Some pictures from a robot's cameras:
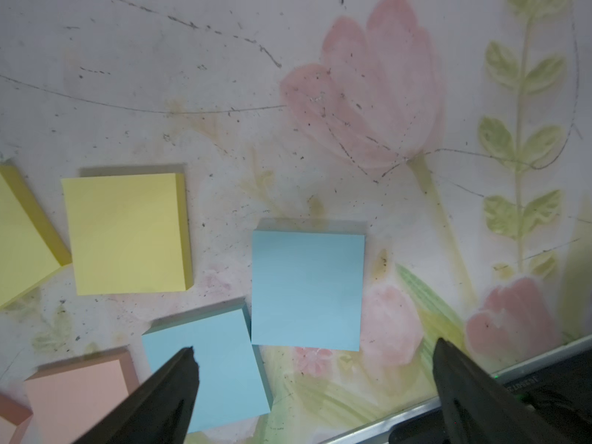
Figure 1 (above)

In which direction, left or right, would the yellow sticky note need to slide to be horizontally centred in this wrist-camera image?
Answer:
Right.
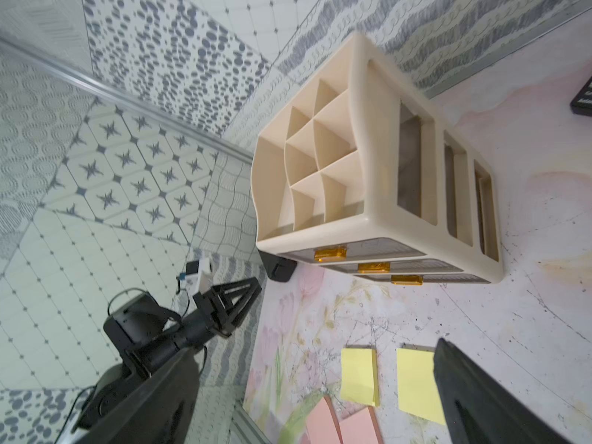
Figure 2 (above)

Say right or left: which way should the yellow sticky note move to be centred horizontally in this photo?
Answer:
Left.
